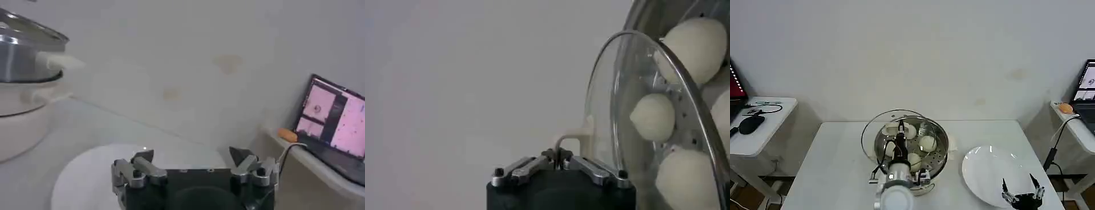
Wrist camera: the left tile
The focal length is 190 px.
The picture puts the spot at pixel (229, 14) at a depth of 62.0 centimetres.
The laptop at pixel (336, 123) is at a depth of 72.1 centimetres.
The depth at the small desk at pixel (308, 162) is 49.1 centimetres.
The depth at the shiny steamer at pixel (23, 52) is 25.8 centimetres.
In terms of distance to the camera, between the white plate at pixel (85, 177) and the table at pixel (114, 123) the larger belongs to the table.
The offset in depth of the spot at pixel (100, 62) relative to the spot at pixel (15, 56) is 37.1 centimetres.
